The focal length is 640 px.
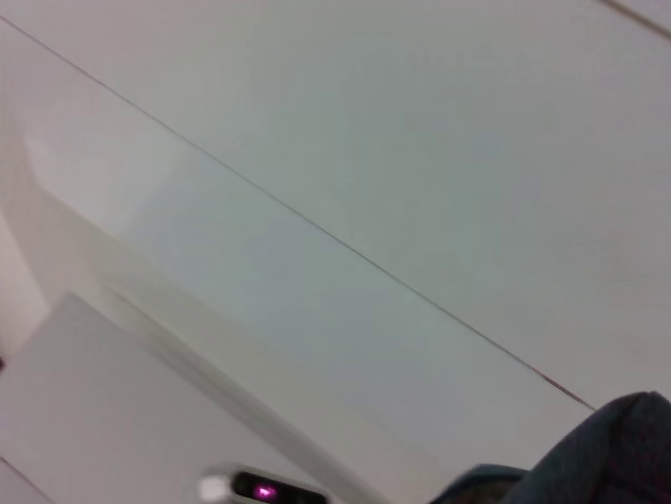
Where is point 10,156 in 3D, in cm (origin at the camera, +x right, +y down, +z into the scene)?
(-57.6, -16.9, 116.2)

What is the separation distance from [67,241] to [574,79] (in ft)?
3.688

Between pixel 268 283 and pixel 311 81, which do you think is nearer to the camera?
pixel 311 81

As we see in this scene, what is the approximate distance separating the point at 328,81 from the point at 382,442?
65.3 centimetres

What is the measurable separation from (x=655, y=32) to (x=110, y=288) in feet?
3.925

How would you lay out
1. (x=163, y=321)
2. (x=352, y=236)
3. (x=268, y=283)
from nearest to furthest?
(x=352, y=236) → (x=268, y=283) → (x=163, y=321)

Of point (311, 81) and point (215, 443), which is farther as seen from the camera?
point (215, 443)

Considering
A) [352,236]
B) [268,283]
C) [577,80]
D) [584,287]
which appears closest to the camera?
[577,80]

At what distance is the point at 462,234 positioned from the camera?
0.585 meters

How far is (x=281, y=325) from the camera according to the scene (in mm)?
954

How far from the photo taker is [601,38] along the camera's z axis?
397 millimetres

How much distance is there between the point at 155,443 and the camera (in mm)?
1365

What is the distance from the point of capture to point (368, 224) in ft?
2.158

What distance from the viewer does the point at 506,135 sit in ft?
1.594

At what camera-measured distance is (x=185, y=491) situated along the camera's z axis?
132.6cm

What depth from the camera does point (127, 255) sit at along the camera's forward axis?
1.149 metres

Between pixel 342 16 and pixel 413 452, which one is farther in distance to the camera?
pixel 413 452

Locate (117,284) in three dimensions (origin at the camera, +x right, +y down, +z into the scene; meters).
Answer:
(-0.437, 0.065, 1.305)

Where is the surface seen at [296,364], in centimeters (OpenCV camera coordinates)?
(-6.2, 17.8, 101.9)

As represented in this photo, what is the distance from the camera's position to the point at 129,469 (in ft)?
4.435

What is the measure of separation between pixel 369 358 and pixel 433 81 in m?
0.455

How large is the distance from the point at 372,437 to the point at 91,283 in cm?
74.1

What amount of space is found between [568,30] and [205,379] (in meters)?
1.146
